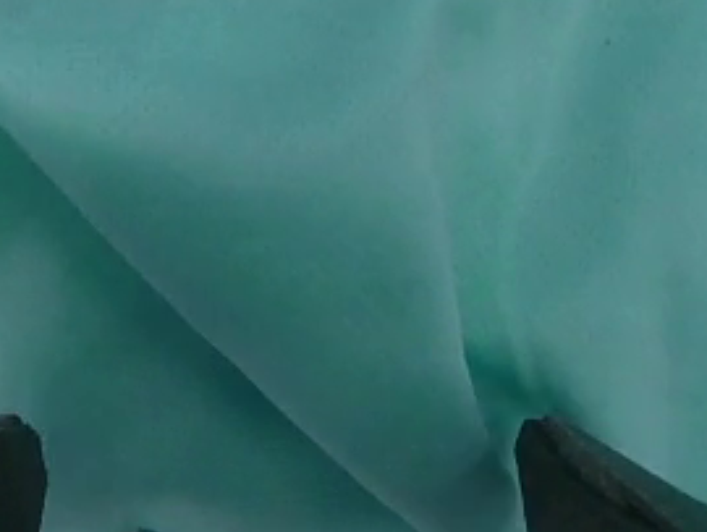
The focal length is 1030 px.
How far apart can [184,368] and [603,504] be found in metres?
0.07

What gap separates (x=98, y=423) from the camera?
0.508 ft

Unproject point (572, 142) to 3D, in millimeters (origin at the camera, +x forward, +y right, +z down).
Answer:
(151, 31, -17)

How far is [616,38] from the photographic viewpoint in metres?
0.15

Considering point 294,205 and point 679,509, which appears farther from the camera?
point 294,205

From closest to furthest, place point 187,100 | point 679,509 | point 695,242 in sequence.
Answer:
point 679,509
point 187,100
point 695,242

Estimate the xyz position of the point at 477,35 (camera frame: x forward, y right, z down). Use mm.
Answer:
(143, 17, -31)

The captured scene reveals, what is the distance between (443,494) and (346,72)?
63 millimetres

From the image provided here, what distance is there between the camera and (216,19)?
5.28 inches

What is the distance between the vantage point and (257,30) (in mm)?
134

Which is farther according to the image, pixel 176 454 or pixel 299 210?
pixel 176 454

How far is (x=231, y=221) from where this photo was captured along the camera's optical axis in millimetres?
132

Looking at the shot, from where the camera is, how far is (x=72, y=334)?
0.15 meters

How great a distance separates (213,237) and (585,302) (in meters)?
0.06

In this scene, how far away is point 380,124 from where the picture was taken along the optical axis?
0.13m

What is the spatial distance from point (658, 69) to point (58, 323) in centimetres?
9.5

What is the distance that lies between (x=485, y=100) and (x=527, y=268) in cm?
2.5

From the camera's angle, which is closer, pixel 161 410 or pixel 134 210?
pixel 134 210

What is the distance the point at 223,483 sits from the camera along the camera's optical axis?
0.16 m

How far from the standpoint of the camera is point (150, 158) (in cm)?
12.8

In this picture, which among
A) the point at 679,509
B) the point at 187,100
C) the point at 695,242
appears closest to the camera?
the point at 679,509

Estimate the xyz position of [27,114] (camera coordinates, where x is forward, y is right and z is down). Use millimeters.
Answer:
(127, -41, -19)
